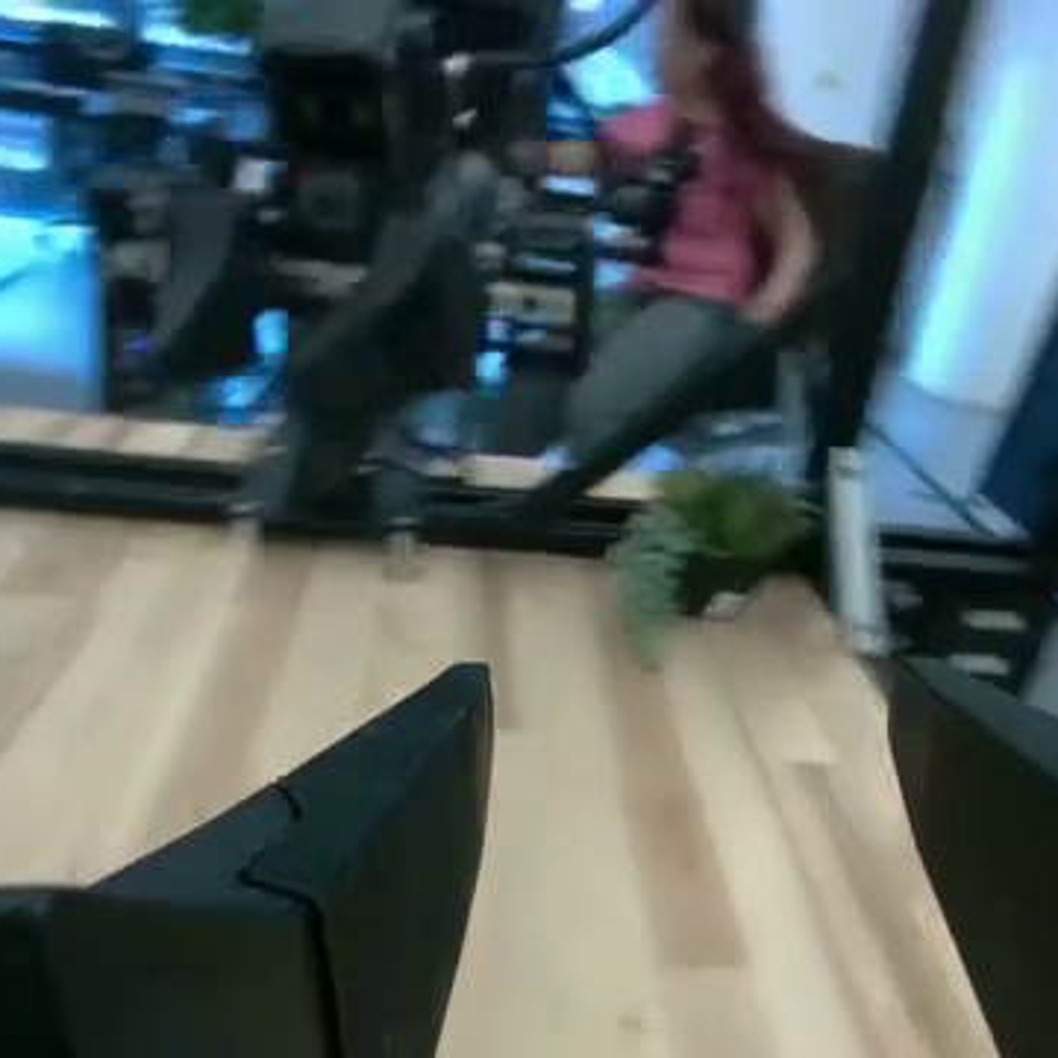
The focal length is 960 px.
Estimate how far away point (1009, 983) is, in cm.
8.2
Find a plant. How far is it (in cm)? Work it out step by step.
Pixel: (727, 512)
Opposite edges: (624, 604), (765, 476)
Size in the image = sqrt((765 - 624)**2 + (604 - 476)**2) = 190 px
True size ~ 12.6 cm
Distance = focal length * true size / size in the image = 960 * 12.6 / 190 = 63.7 cm
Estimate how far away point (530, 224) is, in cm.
32.7
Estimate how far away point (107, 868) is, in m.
0.39
